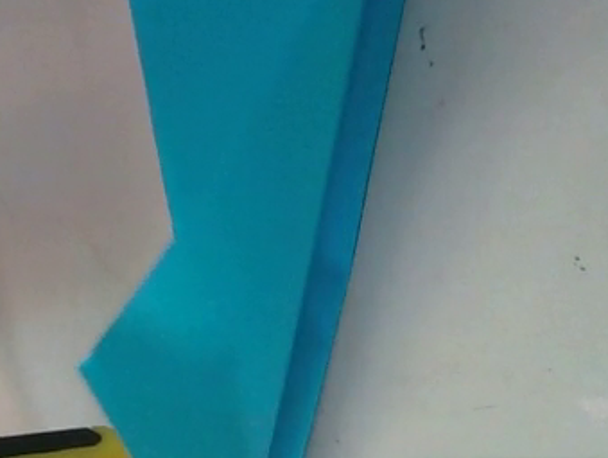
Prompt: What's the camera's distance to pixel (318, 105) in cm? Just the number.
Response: 12.0

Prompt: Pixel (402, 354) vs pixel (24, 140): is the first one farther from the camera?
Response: nope

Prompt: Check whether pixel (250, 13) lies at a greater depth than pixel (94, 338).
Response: nope

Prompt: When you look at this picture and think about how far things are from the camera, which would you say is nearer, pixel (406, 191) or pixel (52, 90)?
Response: pixel (406, 191)

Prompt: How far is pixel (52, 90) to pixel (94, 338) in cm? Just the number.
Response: 9.1

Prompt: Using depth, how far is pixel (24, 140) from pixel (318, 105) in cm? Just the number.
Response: 14.3

